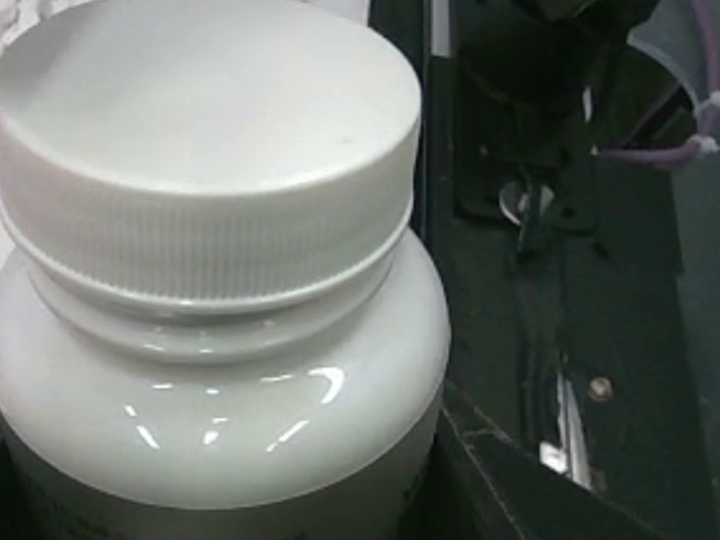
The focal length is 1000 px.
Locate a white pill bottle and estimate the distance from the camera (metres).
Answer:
(216,389), 0.088 metres

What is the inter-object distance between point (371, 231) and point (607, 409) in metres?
0.376

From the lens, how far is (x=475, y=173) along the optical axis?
0.492m

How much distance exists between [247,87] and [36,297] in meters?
0.030

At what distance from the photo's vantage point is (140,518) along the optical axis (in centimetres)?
9.2

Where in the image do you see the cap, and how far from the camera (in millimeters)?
[201,148], 79 millimeters

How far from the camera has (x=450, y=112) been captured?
1.701ft

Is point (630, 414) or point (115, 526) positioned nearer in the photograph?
point (115, 526)

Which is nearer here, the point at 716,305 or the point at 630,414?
the point at 630,414

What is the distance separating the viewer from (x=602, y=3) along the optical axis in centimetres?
44.6

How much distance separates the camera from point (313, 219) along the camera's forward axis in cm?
7.8

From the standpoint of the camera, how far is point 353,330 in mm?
92

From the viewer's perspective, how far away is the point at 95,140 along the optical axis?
3.08 inches

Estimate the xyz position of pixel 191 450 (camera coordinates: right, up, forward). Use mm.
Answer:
(-15, -16, 88)

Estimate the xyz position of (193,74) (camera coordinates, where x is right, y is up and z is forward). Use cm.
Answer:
(-1.5, 1.7, 8.8)

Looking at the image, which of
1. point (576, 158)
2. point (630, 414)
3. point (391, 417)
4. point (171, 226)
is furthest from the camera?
point (576, 158)

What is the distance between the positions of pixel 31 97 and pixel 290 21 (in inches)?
1.06

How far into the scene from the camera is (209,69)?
0.088 m

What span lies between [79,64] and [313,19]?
24 millimetres
